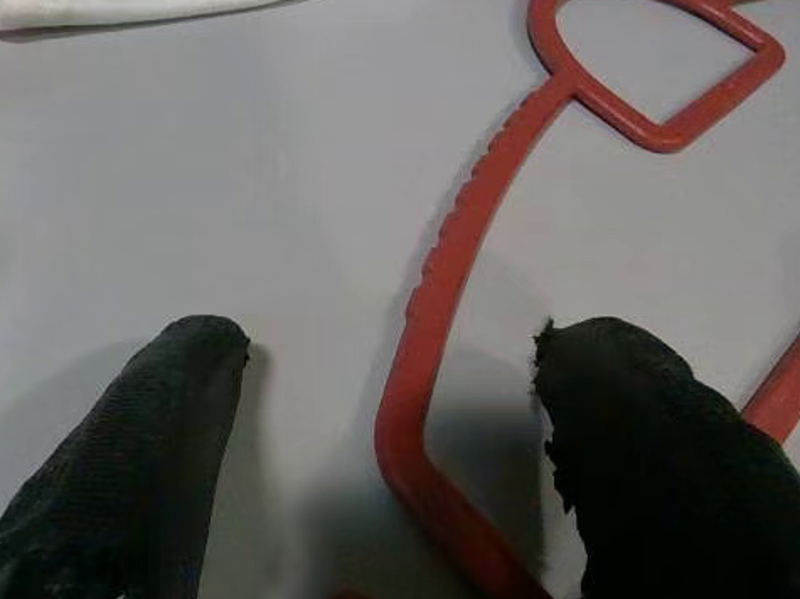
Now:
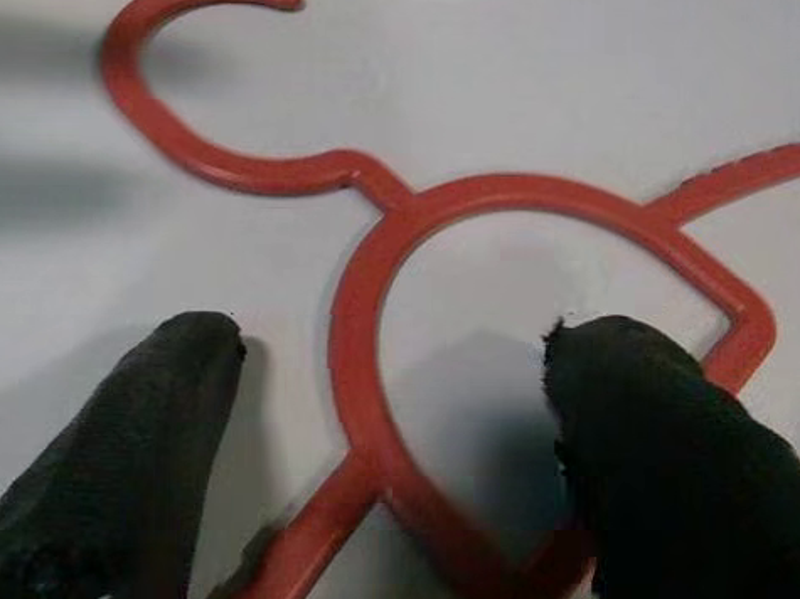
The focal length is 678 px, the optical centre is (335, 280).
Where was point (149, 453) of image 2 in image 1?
on the gripper
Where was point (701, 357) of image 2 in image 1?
hidden
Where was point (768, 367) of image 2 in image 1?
hidden
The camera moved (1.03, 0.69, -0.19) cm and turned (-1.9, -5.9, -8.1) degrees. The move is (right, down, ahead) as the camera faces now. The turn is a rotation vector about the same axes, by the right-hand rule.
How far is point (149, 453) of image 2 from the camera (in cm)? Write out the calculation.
Match in image 1: it moves with the camera, so can't triangulate
Depth by eye ≈ 6.9 cm
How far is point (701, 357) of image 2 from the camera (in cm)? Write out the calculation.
Match in image 1: hidden, so can't triangulate
Depth by eye ≈ 12.3 cm
